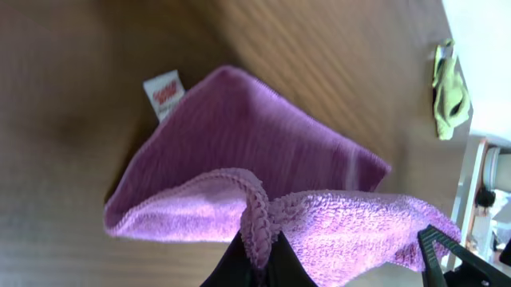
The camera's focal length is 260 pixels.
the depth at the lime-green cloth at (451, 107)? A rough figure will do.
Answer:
50 centimetres.
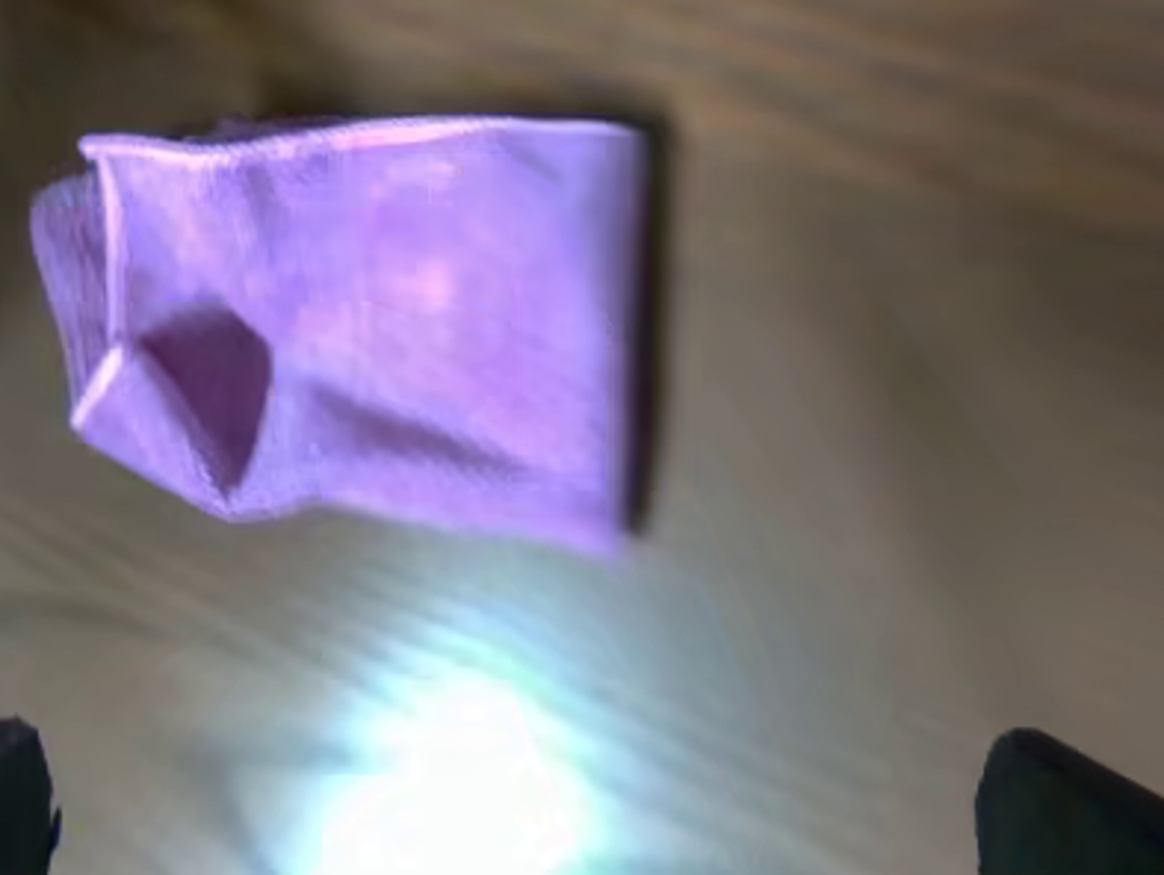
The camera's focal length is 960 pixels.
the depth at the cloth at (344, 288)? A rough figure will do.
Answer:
26 centimetres.
